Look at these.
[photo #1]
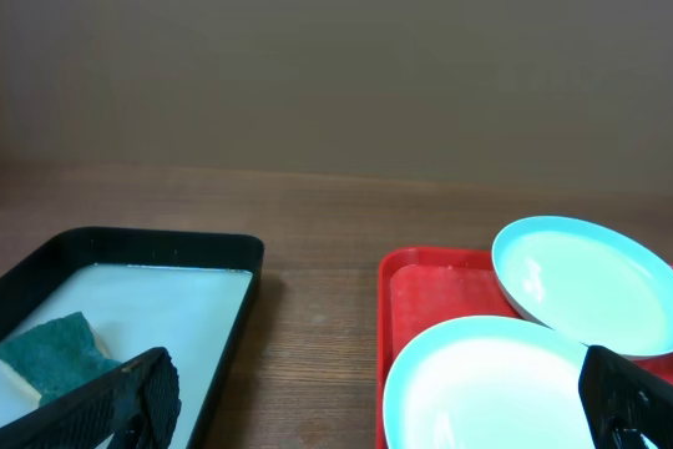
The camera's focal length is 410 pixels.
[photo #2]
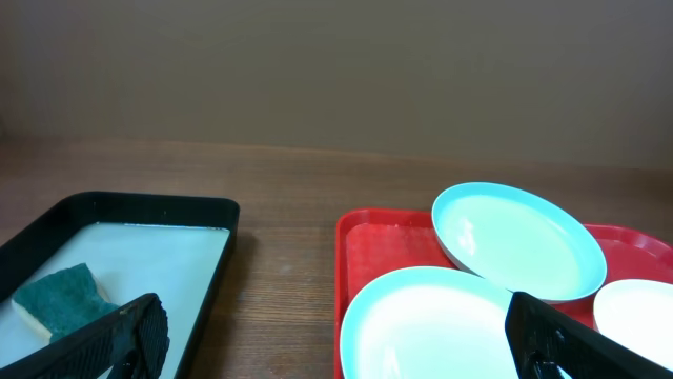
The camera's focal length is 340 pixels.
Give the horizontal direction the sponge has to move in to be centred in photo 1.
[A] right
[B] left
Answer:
A
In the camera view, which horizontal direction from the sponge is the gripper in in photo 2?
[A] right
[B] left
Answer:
A
